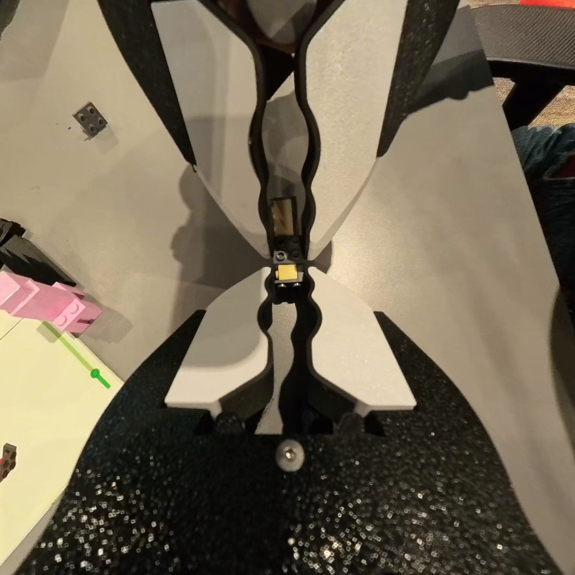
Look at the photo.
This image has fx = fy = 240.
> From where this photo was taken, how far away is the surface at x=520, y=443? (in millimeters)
122 mm
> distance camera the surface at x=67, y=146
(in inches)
6.9 in
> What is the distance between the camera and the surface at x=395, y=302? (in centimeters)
14.3 cm
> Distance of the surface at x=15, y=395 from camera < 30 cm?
yep
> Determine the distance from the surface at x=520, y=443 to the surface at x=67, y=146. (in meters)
0.336 m
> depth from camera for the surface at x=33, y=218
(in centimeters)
15.9 cm
